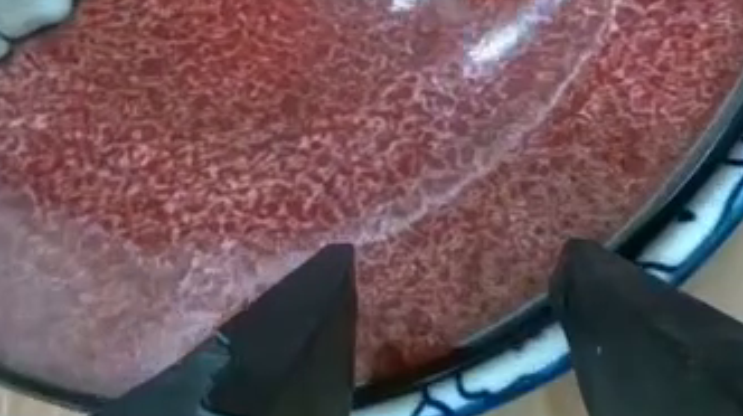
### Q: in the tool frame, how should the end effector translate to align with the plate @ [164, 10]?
Left 2.2 inches and up 1.3 inches

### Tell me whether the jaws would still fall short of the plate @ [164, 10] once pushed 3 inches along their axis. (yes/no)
No

